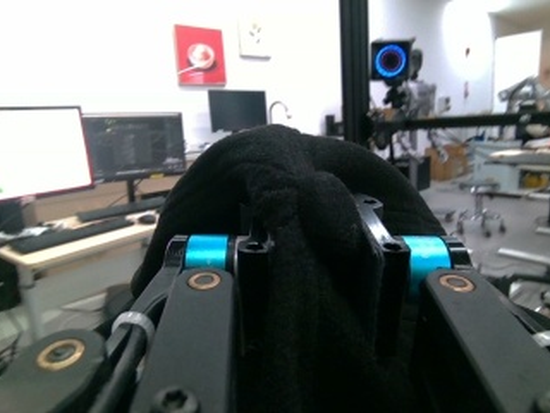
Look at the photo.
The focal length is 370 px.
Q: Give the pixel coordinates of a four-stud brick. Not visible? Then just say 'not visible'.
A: not visible
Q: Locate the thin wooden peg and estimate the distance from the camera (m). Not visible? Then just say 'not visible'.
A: not visible
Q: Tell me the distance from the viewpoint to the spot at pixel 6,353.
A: 1.73 metres
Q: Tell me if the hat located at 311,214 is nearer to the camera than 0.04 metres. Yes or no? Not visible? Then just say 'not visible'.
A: no
